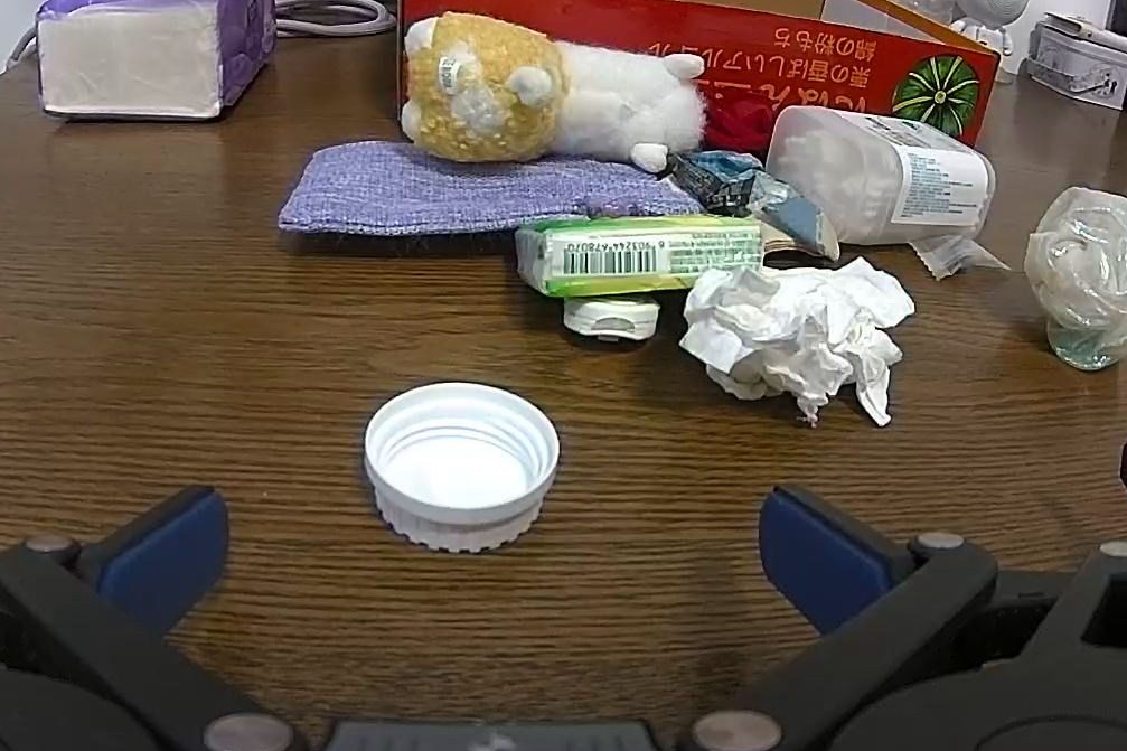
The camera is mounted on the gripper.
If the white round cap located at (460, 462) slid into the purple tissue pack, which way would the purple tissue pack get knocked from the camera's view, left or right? Left
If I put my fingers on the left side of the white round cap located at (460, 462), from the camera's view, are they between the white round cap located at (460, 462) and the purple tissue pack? Yes
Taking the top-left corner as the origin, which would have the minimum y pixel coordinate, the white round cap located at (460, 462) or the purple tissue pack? The purple tissue pack
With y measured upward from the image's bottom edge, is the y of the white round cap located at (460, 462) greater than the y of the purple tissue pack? No
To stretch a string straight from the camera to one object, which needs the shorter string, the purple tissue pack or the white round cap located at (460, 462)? The white round cap
